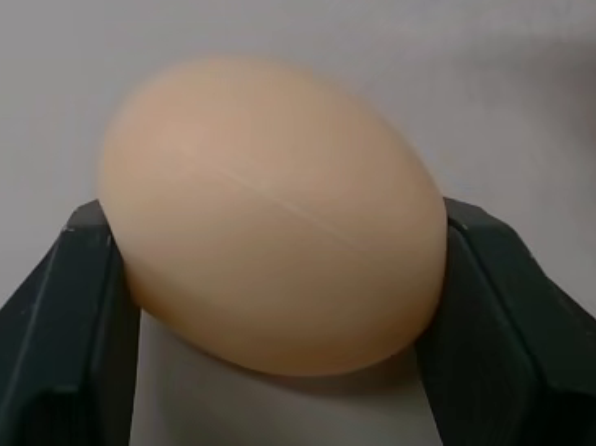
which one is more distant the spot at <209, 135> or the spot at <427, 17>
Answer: the spot at <427, 17>
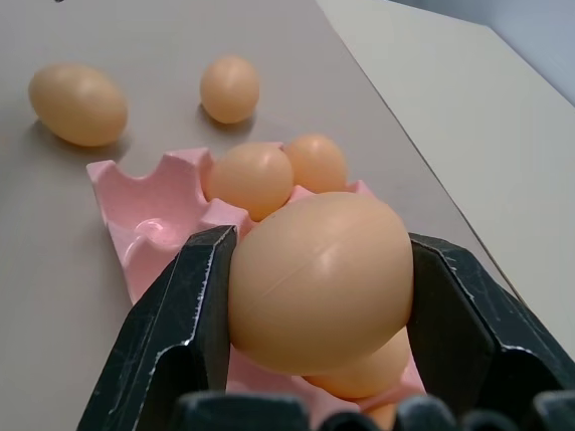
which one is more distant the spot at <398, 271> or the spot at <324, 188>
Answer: the spot at <324, 188>
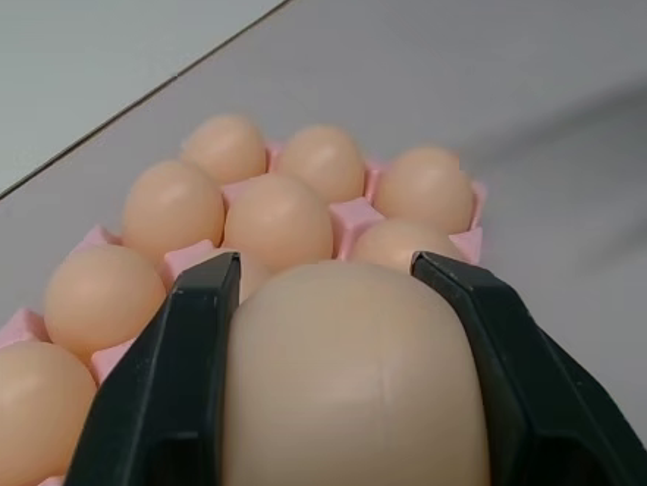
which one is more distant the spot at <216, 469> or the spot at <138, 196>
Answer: the spot at <138, 196>
